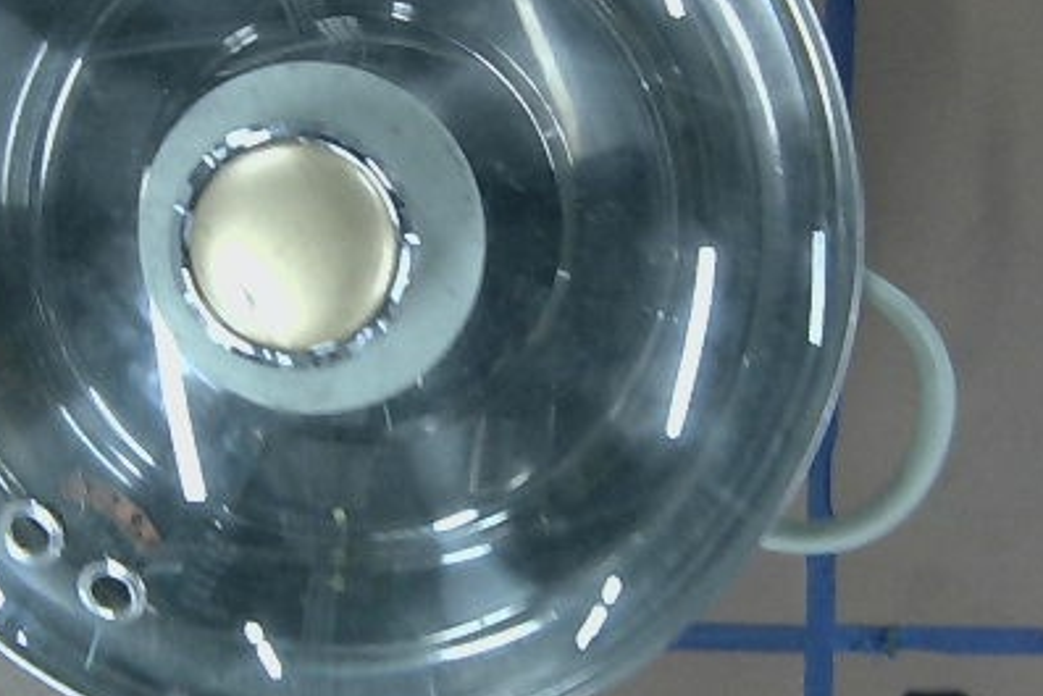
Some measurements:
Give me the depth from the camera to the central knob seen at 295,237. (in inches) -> It's roughly 9 in from the lens.
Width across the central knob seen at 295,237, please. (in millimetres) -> 38 mm or so.
